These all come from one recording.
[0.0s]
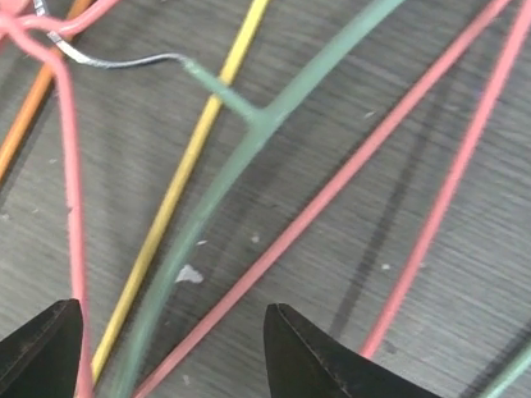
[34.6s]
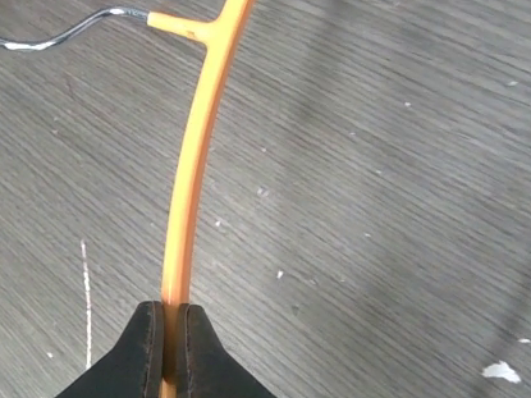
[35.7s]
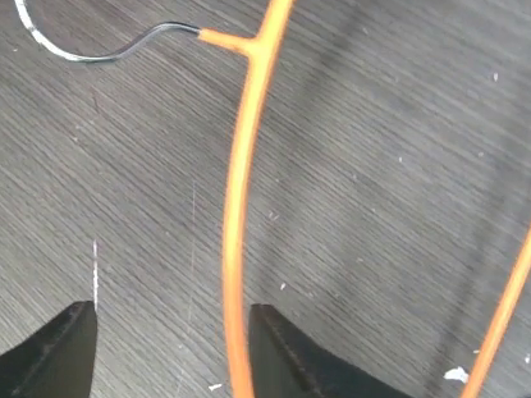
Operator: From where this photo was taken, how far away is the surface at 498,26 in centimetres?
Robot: 27
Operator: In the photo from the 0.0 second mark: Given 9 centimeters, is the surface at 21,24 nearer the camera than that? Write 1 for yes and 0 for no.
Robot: 0
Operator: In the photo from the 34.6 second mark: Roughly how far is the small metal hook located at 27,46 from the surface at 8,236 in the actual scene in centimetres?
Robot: 10
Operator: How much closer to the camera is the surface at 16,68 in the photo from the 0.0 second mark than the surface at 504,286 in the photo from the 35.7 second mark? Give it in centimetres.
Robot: 5
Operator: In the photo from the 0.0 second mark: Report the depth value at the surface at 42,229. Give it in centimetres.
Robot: 19
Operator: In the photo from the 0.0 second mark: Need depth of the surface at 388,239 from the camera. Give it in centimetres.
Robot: 19
